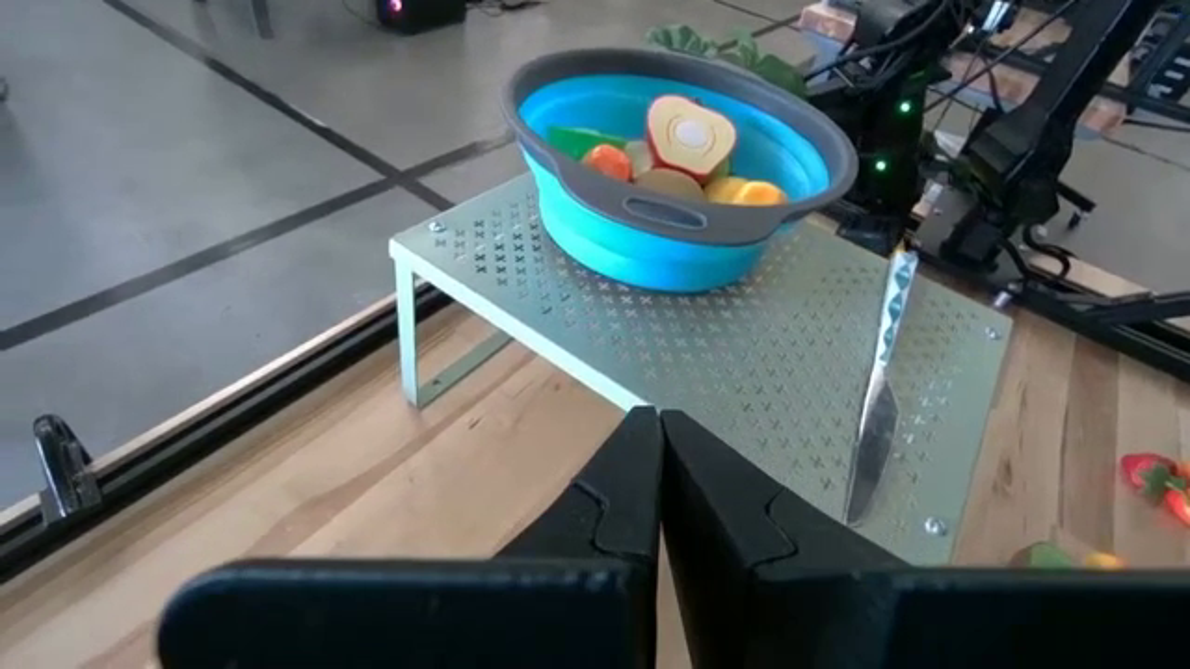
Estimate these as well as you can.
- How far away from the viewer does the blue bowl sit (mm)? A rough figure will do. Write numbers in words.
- Three hundred seventy-five millimetres.
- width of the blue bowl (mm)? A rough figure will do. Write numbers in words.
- One hundred forty-eight millimetres.
